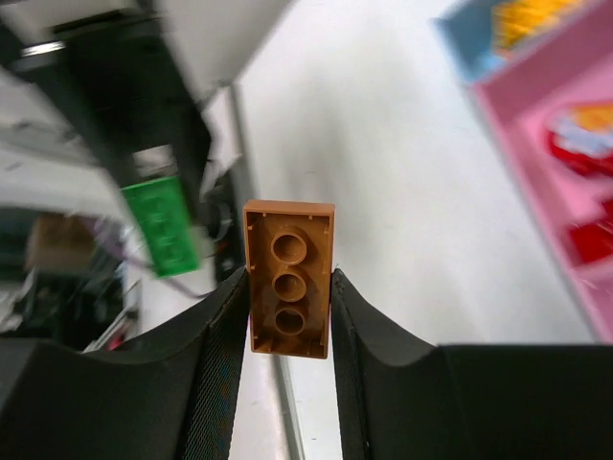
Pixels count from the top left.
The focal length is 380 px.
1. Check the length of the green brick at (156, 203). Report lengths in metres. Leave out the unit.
0.064
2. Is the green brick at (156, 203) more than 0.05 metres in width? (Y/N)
N
